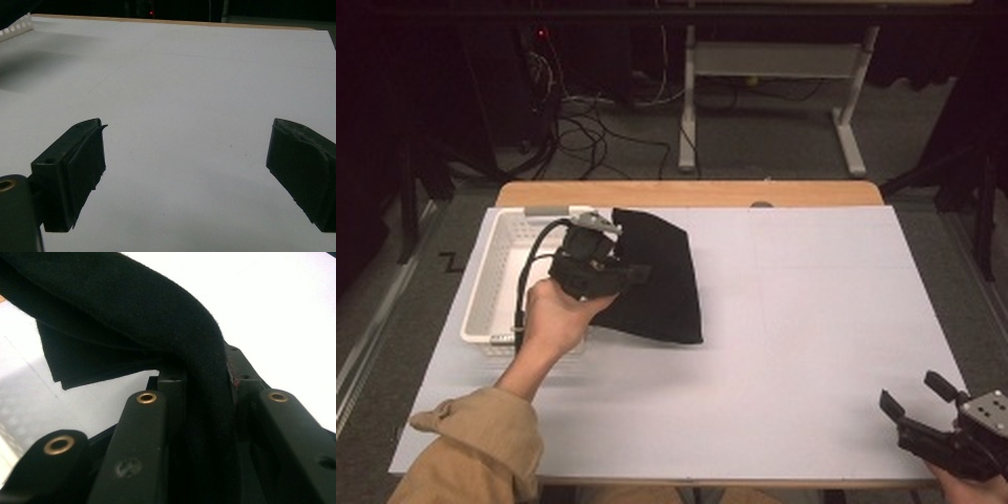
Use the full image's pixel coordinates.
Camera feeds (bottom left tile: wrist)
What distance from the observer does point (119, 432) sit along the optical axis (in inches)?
2.49

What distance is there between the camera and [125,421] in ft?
0.22

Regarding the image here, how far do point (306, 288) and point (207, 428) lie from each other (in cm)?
38.8

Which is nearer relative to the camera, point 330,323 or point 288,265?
point 330,323

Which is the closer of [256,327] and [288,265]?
[256,327]

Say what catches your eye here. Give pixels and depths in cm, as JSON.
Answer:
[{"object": "cloth", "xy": [186, 331], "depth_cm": 8.5}]

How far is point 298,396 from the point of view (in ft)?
0.87

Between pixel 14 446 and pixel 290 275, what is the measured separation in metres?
0.45

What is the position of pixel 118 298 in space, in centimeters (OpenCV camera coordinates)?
(-1.8, -2.9, 8.5)

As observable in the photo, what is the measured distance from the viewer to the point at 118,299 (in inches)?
3.33

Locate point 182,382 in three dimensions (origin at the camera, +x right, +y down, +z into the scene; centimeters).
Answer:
(0.6, 0.2, 8.3)

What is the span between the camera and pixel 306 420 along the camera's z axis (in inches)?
2.48

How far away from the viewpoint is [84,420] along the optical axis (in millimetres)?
236

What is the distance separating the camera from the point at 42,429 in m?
0.23

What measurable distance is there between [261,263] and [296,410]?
0.39 m

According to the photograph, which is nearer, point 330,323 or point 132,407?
point 132,407

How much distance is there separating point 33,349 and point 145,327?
235mm

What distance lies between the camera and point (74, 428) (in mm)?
232
